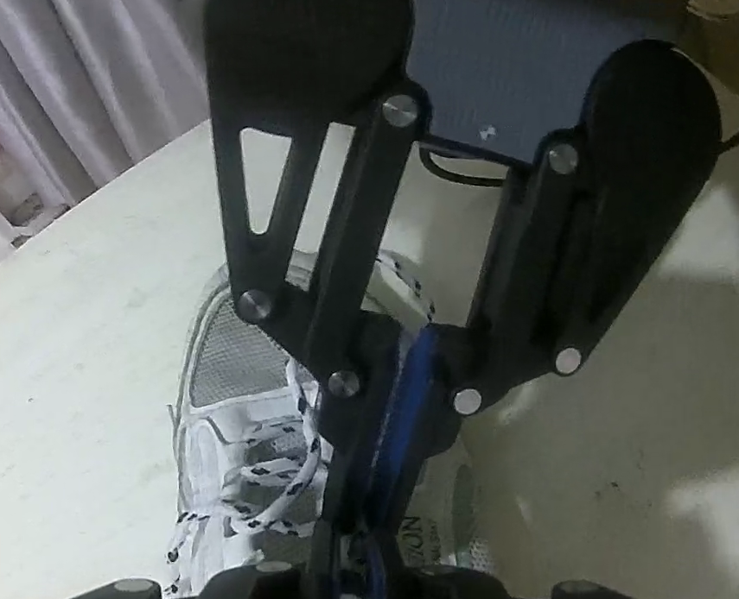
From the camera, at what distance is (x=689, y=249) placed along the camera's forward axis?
0.923 ft

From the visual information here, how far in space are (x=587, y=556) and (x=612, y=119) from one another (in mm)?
163

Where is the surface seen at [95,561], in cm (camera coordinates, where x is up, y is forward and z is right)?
(-10.4, 22.9, -11.2)

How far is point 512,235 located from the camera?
0.145 m

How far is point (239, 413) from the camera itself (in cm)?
19.3

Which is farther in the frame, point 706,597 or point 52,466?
point 52,466

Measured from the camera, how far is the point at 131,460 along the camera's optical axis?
249 millimetres

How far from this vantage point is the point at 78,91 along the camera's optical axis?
802 millimetres

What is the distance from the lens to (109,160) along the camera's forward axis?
92.4 cm

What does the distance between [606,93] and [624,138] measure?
0.012 metres

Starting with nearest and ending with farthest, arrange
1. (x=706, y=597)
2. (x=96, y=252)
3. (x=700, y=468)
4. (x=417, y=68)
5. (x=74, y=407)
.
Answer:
(x=417, y=68) → (x=706, y=597) → (x=700, y=468) → (x=74, y=407) → (x=96, y=252)

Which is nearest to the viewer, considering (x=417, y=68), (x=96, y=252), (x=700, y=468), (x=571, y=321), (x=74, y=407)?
(x=417, y=68)

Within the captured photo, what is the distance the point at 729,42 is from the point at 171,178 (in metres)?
1.121

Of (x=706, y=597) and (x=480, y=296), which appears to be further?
(x=706, y=597)

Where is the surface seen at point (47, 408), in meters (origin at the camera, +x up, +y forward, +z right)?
(-0.046, 0.263, -0.145)

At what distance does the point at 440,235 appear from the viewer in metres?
0.290

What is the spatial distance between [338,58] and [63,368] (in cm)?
22.1

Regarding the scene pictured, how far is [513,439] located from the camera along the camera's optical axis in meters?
0.245

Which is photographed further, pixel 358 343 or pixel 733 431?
pixel 733 431

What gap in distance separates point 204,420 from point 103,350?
0.358 ft

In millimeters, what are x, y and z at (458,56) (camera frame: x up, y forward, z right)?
(49, 122, 18)

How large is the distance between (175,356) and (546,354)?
173mm

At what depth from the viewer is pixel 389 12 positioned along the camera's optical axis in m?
0.112
